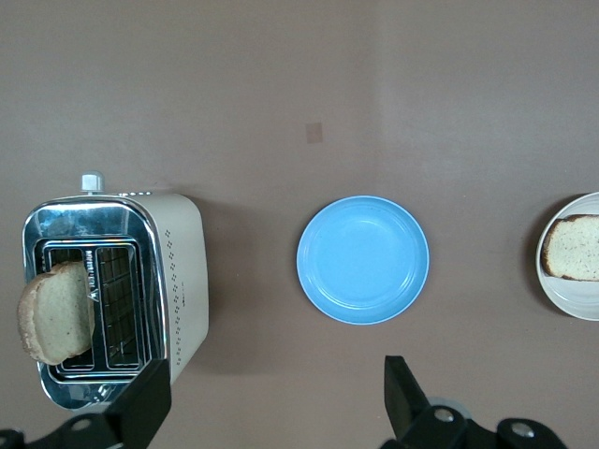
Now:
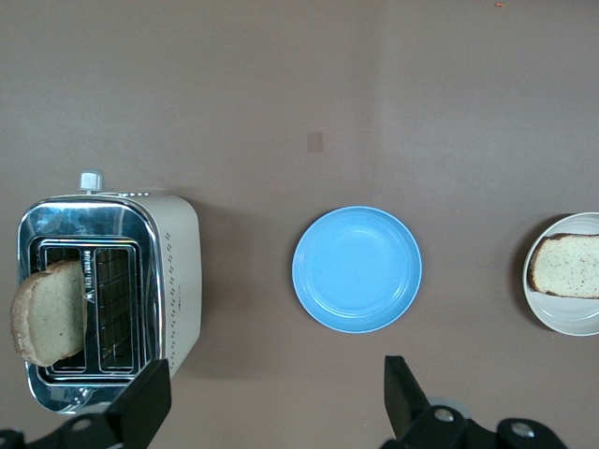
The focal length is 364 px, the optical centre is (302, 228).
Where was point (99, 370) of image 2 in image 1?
[107, 368]
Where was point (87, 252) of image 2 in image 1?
[89, 251]
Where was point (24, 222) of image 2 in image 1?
[28, 224]
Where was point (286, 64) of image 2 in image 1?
[282, 55]
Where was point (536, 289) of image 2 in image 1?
[551, 274]
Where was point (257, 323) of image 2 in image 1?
[265, 317]
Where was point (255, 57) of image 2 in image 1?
[251, 50]
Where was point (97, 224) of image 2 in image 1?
[97, 223]
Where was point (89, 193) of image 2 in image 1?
[90, 194]
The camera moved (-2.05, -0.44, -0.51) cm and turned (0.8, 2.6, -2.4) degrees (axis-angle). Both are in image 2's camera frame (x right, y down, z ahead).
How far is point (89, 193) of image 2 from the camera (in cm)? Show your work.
Match in image 1: (90, 194)
Lens distortion: small
With the camera's turn undone = (90, 194) rotated by (-0.8, -2.6, 2.4) degrees = (69, 189)
Parallax in x = 69 − 89 = -20 px
Pixels from centre = 69 − 302 = -233 px
Depth = (focal length × move right − pixels from centre × move ahead) ÷ parallax = (364 × (-2.05) − (-233) × (-0.51)) ÷ (-20) = (-746.2 − 118.83) ÷ (-20) = -865.03 ÷ (-20) = 43.3 cm
